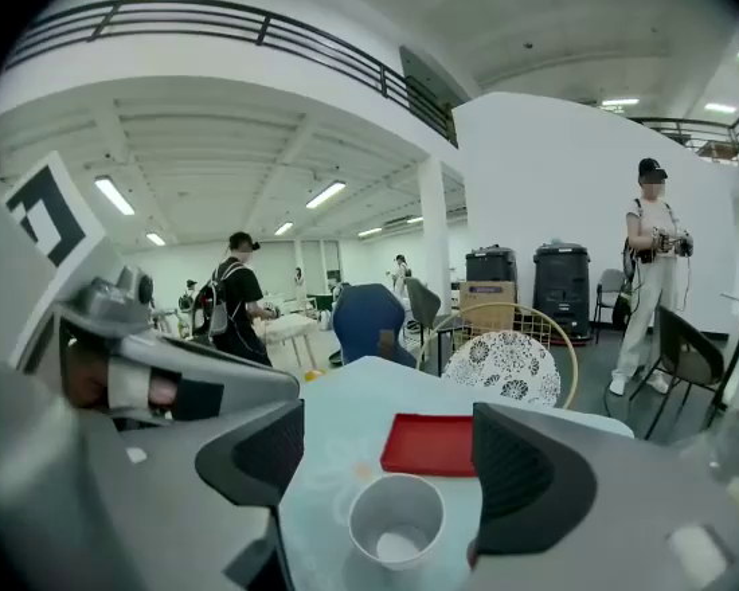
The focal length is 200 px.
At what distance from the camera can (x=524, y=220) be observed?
7.107 ft

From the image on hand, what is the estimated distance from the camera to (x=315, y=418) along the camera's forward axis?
1.121ft

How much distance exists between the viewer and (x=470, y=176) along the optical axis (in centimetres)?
265.8

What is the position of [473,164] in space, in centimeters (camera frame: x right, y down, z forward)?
(154.1, -204.0, 259.0)

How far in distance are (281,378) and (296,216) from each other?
5.619 metres

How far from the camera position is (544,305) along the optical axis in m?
1.679

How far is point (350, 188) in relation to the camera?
3859 mm

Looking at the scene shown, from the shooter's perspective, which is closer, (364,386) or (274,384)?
(274,384)

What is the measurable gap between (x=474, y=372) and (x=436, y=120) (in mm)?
3879

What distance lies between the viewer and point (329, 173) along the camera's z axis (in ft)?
10.303

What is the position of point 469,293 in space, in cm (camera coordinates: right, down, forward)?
(111.8, -3.1, 211.1)

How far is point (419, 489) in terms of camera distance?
4.98 inches

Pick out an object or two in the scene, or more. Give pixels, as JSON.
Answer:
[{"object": "cup", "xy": [397, 521]}]

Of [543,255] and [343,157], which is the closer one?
[543,255]

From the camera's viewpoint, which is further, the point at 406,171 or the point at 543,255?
the point at 406,171

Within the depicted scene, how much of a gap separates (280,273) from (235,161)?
3.617 m

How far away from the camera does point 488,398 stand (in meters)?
0.312

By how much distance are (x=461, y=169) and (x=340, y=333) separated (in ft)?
10.445
